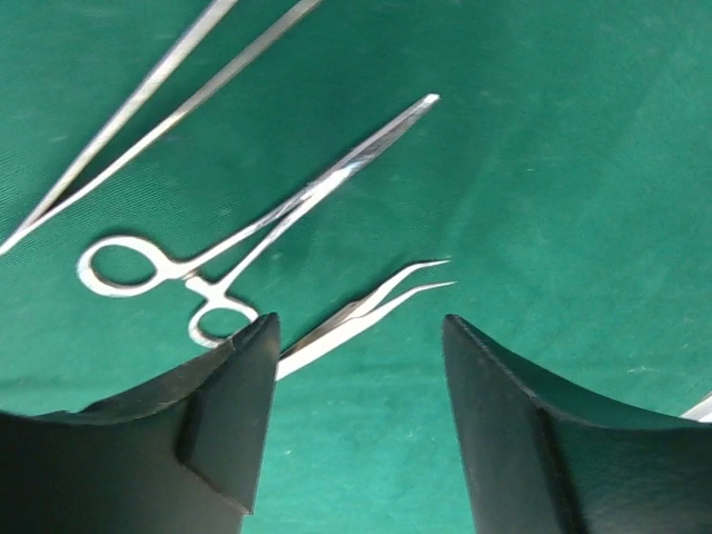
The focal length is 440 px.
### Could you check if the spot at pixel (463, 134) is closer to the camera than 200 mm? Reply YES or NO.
YES.

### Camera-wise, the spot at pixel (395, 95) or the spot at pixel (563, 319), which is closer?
The spot at pixel (395, 95).

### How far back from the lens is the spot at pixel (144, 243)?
140 mm.

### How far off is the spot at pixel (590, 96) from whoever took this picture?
120 mm.

